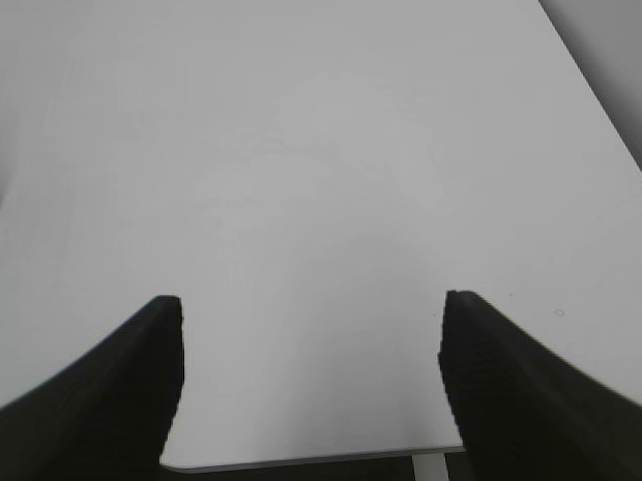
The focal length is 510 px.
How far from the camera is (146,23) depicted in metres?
0.580

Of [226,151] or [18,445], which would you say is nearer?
[18,445]

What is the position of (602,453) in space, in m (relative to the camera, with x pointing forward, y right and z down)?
(0.063, 0.034, 0.026)

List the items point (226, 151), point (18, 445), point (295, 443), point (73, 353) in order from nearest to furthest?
point (18, 445)
point (295, 443)
point (73, 353)
point (226, 151)

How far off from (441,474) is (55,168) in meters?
0.399

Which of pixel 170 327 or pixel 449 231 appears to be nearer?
pixel 170 327

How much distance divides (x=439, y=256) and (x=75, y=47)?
45.6 cm

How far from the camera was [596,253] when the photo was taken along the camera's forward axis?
1.304 feet

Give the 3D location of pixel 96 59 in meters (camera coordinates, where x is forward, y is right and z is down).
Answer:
(0.543, -0.240, -0.195)

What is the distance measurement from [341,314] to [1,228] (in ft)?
0.943

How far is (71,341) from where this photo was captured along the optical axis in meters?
0.360

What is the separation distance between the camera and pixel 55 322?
36.9 cm

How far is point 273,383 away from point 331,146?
0.737 ft

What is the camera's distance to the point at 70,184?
444 millimetres

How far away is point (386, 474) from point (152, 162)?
1.045 feet

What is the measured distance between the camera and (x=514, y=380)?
84mm

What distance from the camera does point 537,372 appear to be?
84mm

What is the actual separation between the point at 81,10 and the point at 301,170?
1.208 ft

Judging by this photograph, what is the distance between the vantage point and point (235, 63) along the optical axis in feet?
1.759

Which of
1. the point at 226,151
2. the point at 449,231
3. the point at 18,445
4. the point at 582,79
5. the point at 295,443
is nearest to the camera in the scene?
the point at 18,445

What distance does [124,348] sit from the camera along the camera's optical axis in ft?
0.303

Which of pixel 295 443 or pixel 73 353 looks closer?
pixel 295 443

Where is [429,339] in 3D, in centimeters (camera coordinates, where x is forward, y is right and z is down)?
(35.8, 7.6, 6.9)
